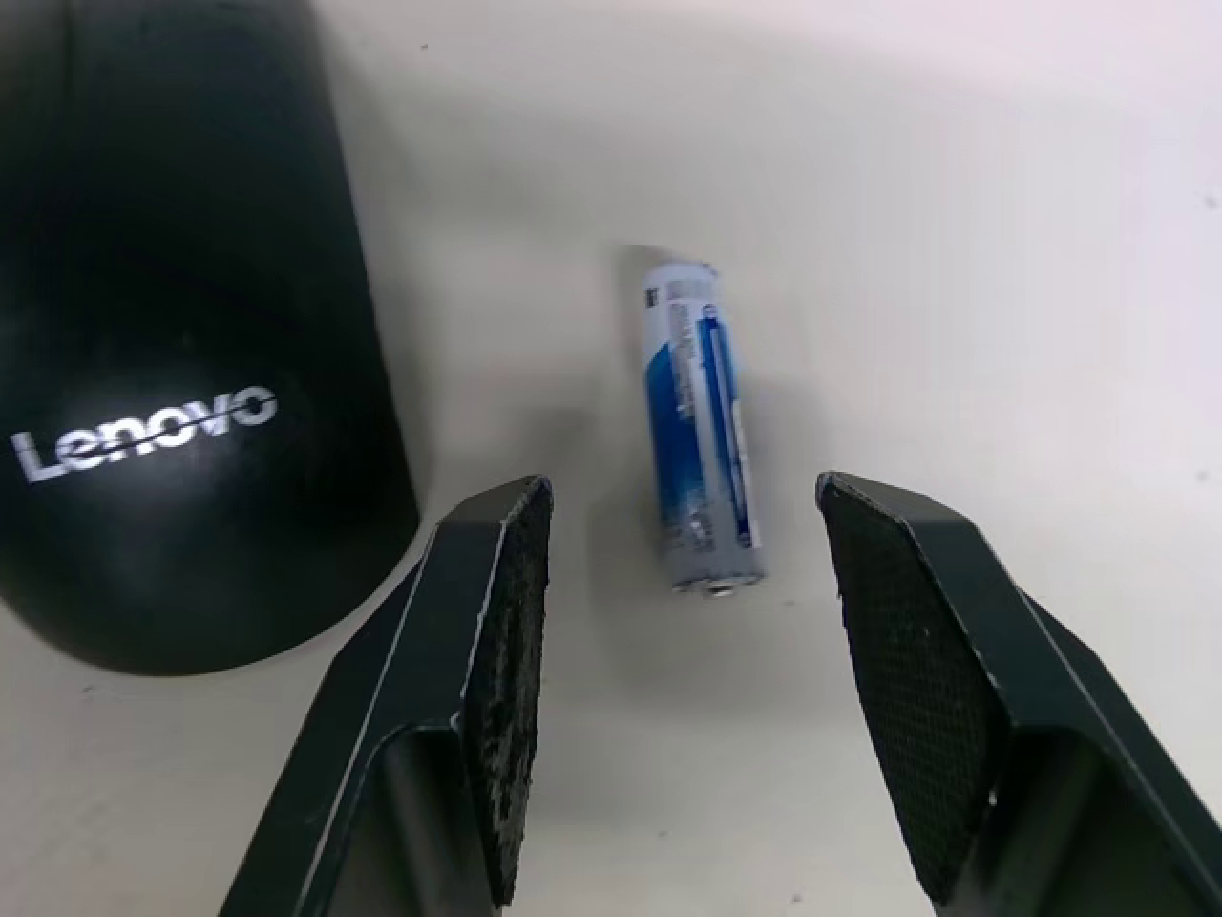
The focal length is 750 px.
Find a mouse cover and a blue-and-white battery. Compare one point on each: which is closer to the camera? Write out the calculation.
Mouse cover: pixel (182, 325), depth ≈ 9.4 cm
Blue-and-white battery: pixel (701, 419), depth ≈ 11.5 cm
Compare the depths: 9.4 < 11.5
Answer: mouse cover
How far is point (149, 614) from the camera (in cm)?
9.5
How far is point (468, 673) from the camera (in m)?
0.06
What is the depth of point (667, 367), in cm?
11.9
